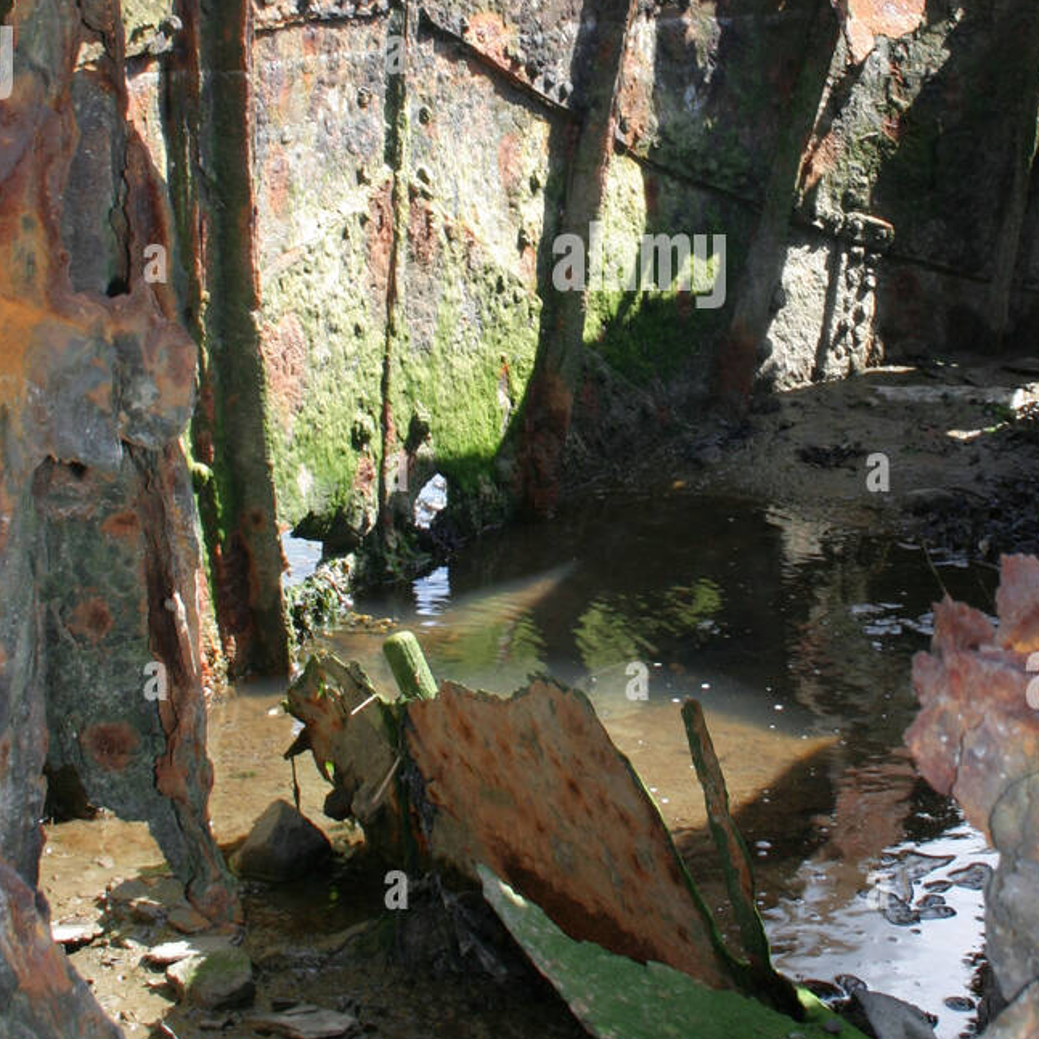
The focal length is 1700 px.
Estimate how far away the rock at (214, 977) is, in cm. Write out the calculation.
Edges: (165, 976), (253, 976)
Physical size ≈ 18.7 cm
Apparent size = 253 − 165 = 88 px
Depth = focal length × physical size ÷ apparent size = 1700 × 18.7 ÷ 88 = 361.2 cm
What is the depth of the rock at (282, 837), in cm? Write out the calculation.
Edges: (300, 812), (239, 878)
Physical size ≈ 22.1 cm
Apparent size = √((300 − 239)² + (878 − 812)²) = 90 px
Depth = focal length × physical size ÷ apparent size = 1700 × 22.1 ÷ 90 = 417.4 cm
